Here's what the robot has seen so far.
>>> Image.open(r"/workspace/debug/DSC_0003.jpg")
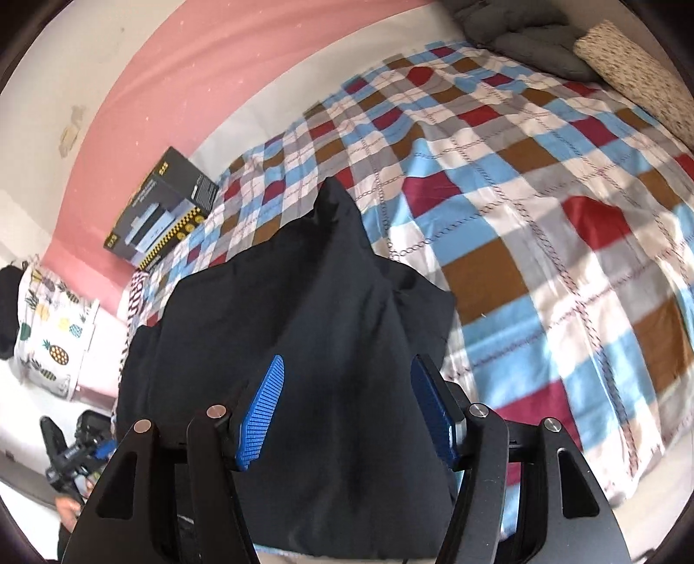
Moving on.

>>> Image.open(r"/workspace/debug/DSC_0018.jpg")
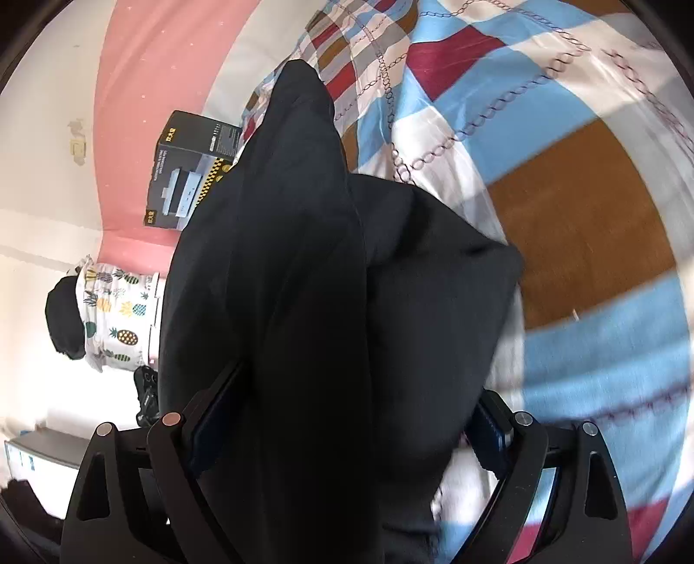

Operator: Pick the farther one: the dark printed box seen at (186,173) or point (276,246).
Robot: the dark printed box seen at (186,173)
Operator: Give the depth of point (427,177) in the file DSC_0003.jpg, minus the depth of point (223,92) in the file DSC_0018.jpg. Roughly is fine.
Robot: -25 cm
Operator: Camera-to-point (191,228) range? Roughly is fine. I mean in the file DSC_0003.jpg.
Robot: 75 cm
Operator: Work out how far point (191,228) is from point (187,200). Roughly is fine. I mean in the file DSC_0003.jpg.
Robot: 12 cm
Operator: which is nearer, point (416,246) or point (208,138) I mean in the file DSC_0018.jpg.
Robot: point (416,246)
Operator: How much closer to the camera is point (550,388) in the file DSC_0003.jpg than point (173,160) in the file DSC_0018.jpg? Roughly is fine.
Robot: 41 cm
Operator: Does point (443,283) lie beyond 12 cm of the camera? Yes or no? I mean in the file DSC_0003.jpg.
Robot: yes
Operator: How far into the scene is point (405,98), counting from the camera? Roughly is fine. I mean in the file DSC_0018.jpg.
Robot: 15 cm
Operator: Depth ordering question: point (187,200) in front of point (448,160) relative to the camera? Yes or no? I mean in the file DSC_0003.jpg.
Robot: no
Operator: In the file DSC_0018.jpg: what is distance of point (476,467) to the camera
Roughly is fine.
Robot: 8 cm
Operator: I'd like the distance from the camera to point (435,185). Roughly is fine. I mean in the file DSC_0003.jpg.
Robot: 32 cm
